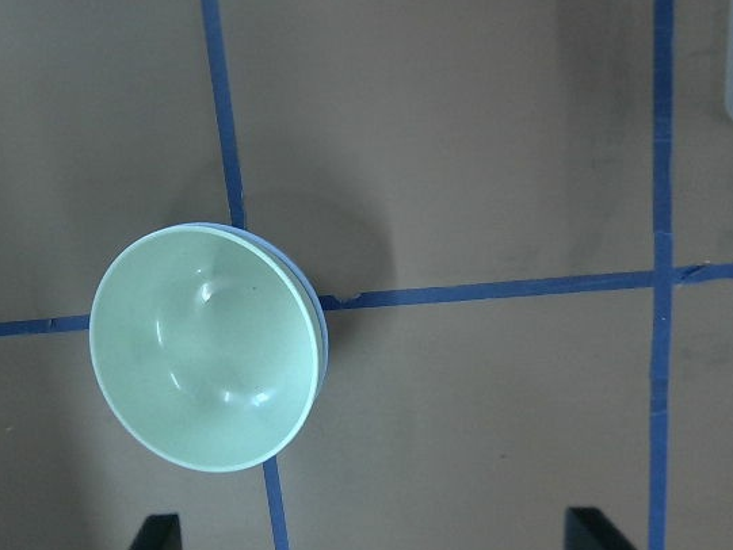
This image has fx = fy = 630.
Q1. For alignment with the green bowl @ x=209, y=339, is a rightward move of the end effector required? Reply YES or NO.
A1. NO

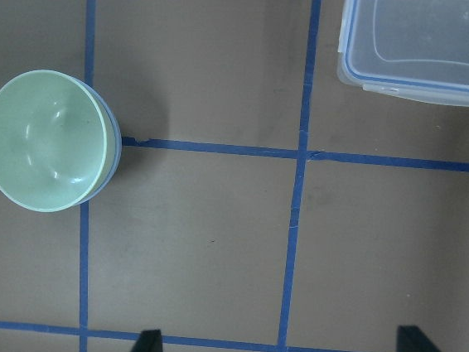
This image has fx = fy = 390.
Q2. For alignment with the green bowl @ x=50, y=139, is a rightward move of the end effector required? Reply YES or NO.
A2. NO

